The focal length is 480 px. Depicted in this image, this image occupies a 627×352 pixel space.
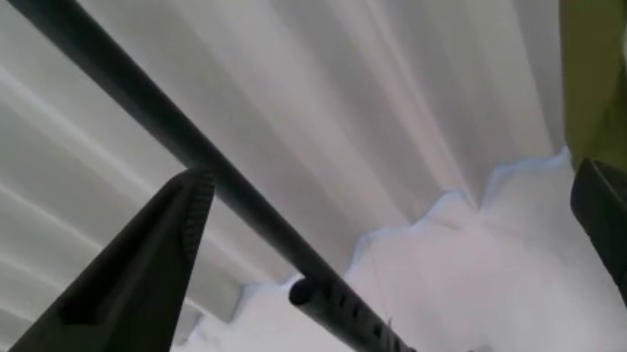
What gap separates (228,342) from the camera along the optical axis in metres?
1.321

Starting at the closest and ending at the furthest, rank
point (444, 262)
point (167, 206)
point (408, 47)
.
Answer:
point (167, 206) → point (408, 47) → point (444, 262)

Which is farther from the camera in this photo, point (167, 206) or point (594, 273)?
point (594, 273)

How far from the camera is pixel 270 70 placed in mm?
929

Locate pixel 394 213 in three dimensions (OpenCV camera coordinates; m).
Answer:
(0.215, 0.101, 1.221)

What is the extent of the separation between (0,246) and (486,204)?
1.125 meters

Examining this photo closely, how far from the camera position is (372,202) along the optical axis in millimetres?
1204

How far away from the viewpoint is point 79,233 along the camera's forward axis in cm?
104.8

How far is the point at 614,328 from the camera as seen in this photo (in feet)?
2.778

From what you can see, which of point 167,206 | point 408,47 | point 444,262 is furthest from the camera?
point 444,262

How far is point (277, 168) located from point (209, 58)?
0.935 ft

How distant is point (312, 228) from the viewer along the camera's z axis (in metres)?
1.155

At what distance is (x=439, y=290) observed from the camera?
3.568ft

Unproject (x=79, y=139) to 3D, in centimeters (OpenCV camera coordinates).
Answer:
(-45.1, -6.9, 94.8)

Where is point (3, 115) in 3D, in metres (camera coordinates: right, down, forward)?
(-0.553, -0.109, 0.887)

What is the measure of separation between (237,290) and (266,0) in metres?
0.851

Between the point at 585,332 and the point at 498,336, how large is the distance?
0.170 meters

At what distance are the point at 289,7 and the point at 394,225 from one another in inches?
25.89

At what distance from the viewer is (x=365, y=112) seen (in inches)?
39.91

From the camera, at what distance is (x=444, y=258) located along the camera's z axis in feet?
3.718

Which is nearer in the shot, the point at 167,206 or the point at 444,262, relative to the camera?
the point at 167,206

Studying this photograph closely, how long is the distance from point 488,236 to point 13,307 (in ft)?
3.911

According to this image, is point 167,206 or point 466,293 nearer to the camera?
point 167,206
